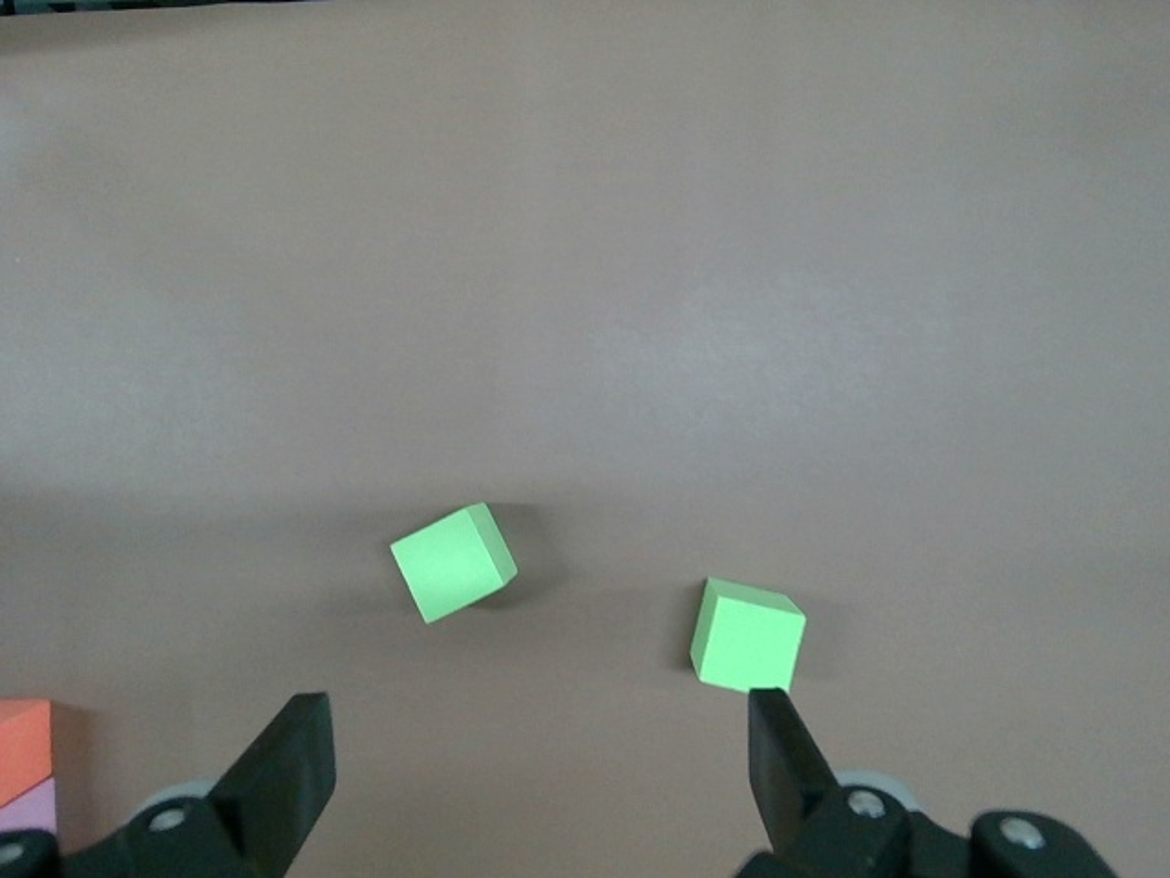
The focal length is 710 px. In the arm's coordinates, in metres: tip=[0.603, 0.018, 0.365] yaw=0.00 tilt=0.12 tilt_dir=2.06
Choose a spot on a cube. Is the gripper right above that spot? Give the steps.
Cube: at (452, 562)
Going straight down, the gripper lands at: (599, 517)
Error right in the picture ≈ -0.096 m
Error up in the picture ≈ -0.021 m
Picture right, in the arm's axes = (cos(yaw), sin(yaw)) = (cos(0.00), sin(0.00)) = (1.000, 0.000)
Picture up, in the arm's axes = (-sin(yaw), cos(yaw)) = (0.000, 1.000)
Move = error right × picture right + error up × picture up = -0.096 × (1.000, 0.000) + (-0.021) × (0.000, 1.000) = (-0.096, -0.021) m
Goal = tip + move = (0.603, 0.018) + (-0.096, -0.021) = (0.507, -0.003) m
Length of the move = √((-0.096)² + (-0.021)²) = 0.098 m
Lined up (within 0.02 m)? 0.098 ≥ 0.02, so no
